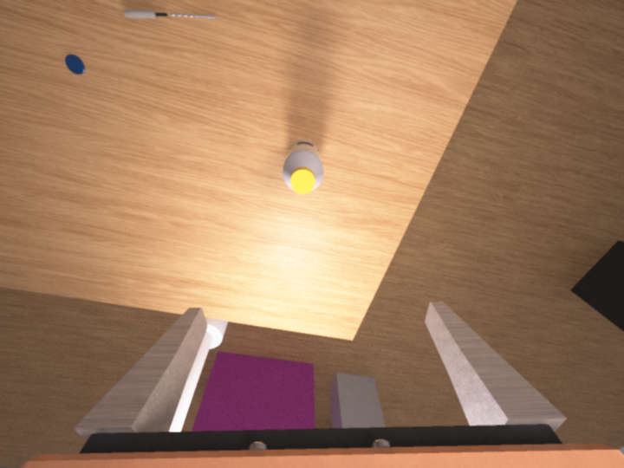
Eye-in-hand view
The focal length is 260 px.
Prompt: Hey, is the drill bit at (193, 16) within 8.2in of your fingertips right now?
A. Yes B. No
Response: B

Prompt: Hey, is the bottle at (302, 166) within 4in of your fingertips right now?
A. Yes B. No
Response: B

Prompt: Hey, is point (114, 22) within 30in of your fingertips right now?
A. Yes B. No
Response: A

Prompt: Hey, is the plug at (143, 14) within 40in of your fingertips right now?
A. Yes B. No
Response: A

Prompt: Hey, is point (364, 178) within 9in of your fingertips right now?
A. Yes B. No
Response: B

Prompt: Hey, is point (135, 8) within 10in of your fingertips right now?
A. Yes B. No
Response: B

